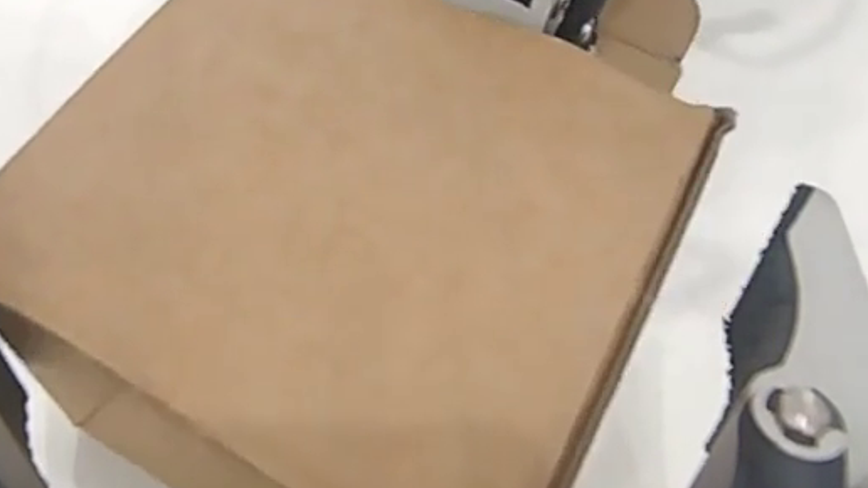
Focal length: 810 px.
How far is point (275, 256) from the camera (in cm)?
10.2
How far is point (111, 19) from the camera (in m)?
0.226
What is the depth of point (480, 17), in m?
0.128
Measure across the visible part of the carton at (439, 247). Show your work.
Real span ~ 8.3 cm
Opposite edges: (126, 41), (622, 368)
Span in pixels = sqrt((622 - 126)**2 + (368 - 41)**2) = 594 px
